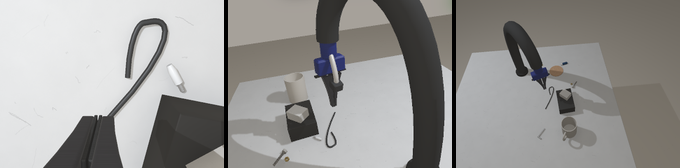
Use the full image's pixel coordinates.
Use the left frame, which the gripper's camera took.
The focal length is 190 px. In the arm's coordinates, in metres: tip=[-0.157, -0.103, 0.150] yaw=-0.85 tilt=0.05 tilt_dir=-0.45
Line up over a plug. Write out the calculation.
Plug: at (175, 77)
Going straight down, the gripper lands at: (104, 84)
Gap right in the image ≈ 0.075 m
Gap up in the image ≈ 0.009 m
Image right, in the arm's axes = (cos(yaw), sin(yaw)) = (cos(-0.85), sin(-0.85)) = (0.660, -0.751)
Image up, in the arm's axes = (-sin(yaw), cos(yaw)) = (0.751, 0.660)
Move = gap right × image right + gap up × image up = 0.075 × (0.660, -0.751) + 0.009 × (0.751, 0.660) = (0.056, -0.050) m
Target = tip + move = (-0.157, -0.103) + (0.056, -0.050) = (-0.101, -0.153) m
Distance to move = √(0.056² + (-0.050)²) = 0.075 m
Lined up to begin with (within 0.02 m)? 0.075 ≥ 0.02, so no
